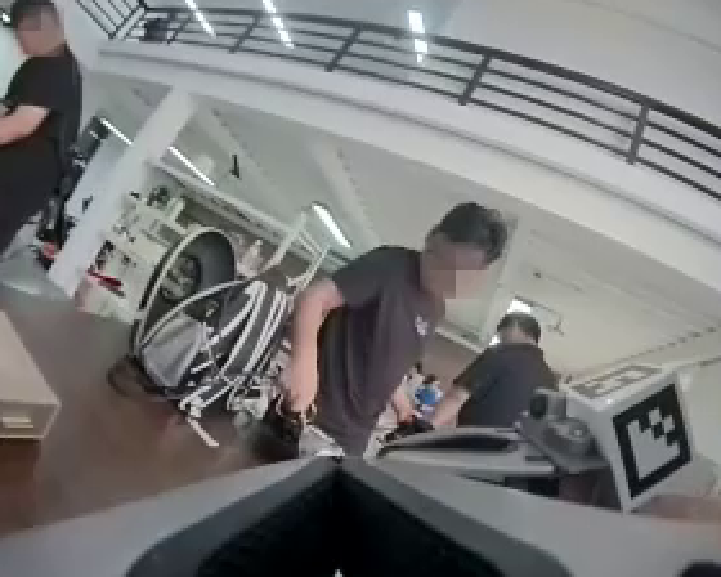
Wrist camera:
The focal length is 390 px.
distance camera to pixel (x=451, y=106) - 2.47 m.
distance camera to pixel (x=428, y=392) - 6.26 m.
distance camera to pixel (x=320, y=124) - 2.72 m.
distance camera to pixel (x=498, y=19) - 2.99 m.
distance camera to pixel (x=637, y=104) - 2.38 m.
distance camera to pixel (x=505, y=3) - 3.04 m.
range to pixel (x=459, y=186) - 2.53 m.
